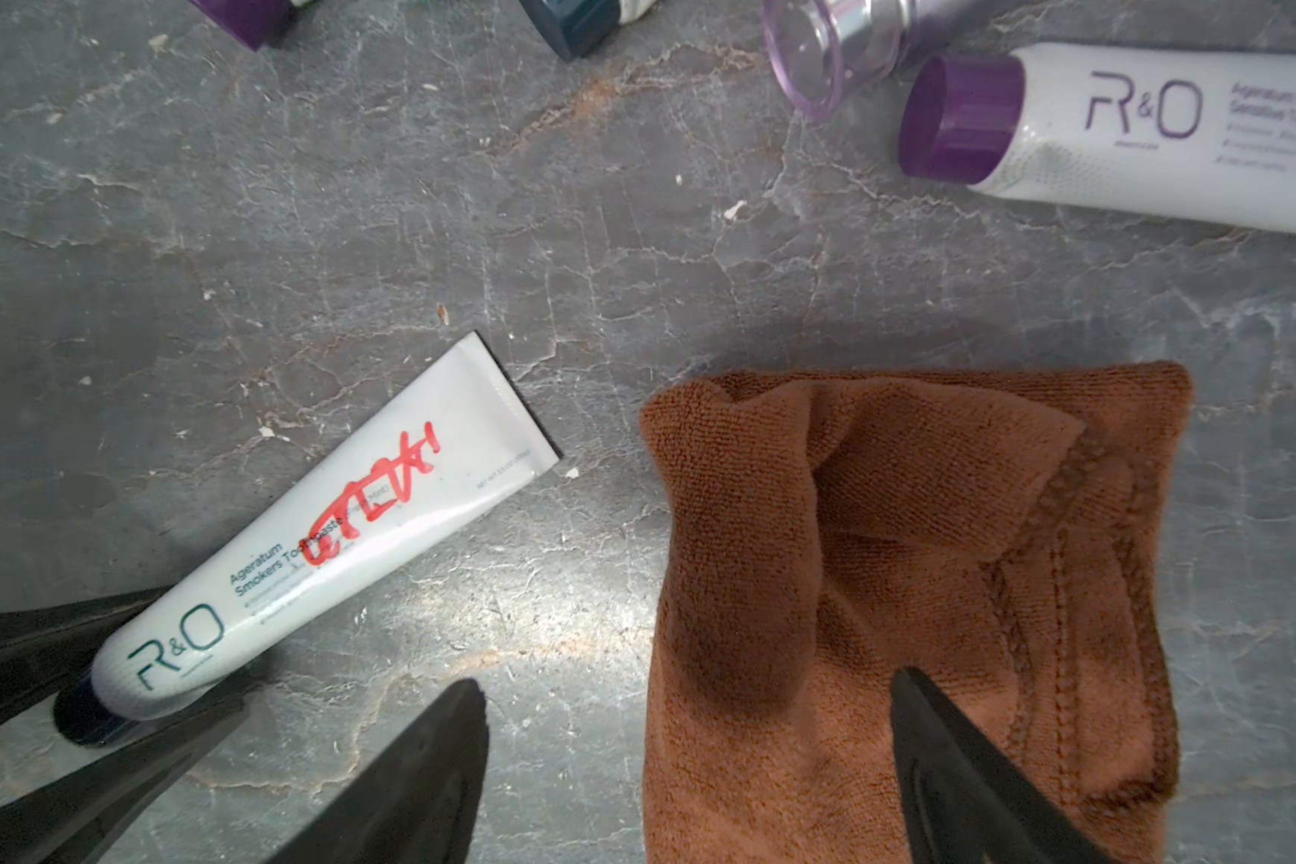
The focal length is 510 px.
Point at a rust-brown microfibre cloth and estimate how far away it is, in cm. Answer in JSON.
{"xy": [921, 520], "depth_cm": 12.3}
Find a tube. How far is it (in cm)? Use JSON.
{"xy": [1271, 142], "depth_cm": 12.7}
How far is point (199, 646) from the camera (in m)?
0.156
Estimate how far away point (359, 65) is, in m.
0.167
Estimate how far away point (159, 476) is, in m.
0.183
